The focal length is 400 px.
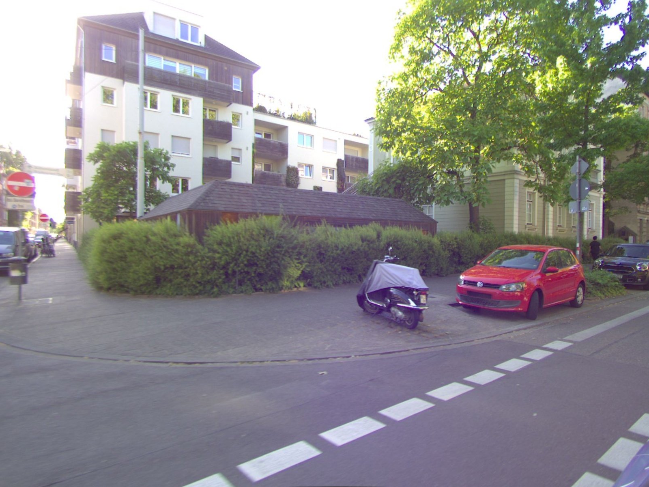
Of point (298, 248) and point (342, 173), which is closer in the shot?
point (298, 248)

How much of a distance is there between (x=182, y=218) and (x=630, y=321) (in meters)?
10.3

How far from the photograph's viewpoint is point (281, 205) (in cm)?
1216

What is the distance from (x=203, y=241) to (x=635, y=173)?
23443 mm

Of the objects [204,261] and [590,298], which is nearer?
[204,261]

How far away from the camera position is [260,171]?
35.6m

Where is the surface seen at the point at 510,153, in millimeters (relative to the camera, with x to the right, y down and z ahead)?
(9478, -4404, 20184)

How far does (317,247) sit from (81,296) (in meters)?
6.01

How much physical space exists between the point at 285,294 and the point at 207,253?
6.74ft

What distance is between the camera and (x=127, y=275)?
9.97 m

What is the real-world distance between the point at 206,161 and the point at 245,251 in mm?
22829

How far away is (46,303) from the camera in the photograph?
9542 mm

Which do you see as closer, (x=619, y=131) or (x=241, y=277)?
(x=241, y=277)

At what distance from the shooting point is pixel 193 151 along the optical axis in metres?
29.8

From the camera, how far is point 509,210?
21163 millimetres

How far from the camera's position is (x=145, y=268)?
31.5ft

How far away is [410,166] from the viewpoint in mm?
18323

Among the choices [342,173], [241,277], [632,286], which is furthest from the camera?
[342,173]

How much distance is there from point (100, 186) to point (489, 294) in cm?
2067

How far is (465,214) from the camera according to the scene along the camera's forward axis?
2331 cm

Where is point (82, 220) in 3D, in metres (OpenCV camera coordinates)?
(-16.24, -1.45, 27.53)

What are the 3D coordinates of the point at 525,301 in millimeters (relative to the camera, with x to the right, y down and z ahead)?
(3926, 1091, 7732)

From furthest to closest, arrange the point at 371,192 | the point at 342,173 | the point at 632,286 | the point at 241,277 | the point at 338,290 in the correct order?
the point at 342,173 > the point at 371,192 > the point at 632,286 > the point at 338,290 > the point at 241,277
